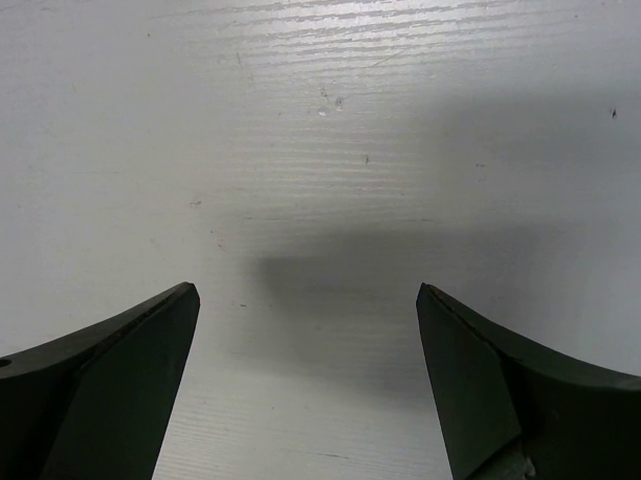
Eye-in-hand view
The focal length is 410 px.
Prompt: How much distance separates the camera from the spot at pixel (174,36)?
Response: 6.2 inches.

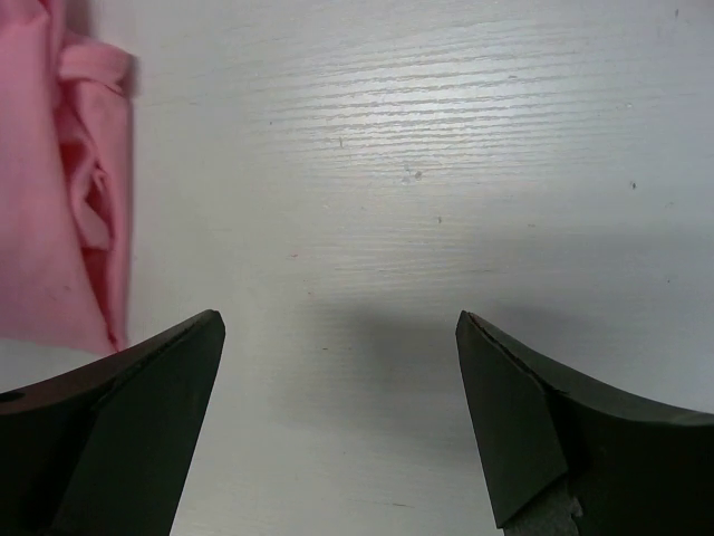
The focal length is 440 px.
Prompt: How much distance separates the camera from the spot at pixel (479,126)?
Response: 7.6 inches.

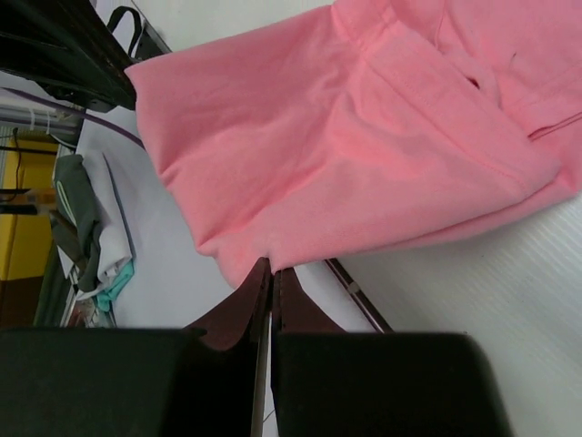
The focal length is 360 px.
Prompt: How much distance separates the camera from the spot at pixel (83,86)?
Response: 7.5 inches.

